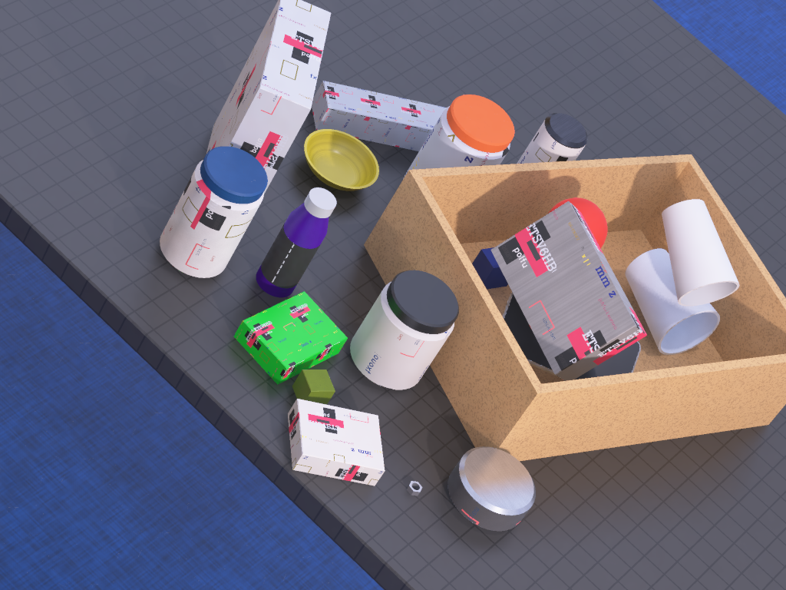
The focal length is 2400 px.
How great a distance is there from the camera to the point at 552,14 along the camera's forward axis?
9.970 ft

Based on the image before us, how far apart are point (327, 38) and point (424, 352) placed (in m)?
0.541

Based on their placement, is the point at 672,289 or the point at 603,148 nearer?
the point at 672,289

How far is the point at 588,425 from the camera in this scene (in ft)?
8.141

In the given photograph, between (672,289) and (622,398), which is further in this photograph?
(672,289)

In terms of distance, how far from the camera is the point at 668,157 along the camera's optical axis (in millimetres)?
2729

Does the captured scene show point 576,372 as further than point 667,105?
No

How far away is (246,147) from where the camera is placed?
7.963 feet

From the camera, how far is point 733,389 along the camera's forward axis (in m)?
2.565

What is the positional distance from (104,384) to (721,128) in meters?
1.047

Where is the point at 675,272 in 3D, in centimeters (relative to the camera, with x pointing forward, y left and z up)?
(260.8, -30.6, 2.5)

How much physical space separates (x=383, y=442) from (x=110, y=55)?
55.4cm

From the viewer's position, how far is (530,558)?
2.391 metres

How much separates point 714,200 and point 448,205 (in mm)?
326

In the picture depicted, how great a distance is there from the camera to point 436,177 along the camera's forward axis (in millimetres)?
2535

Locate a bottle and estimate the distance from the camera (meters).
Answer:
(296, 244), 2.435 meters

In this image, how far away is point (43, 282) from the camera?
3635 millimetres

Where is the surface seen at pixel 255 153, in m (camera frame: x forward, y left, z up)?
(2.431, 0.139, 0.143)

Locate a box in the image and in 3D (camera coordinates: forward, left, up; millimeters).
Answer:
[290, 337], at (2417, 103, -43)
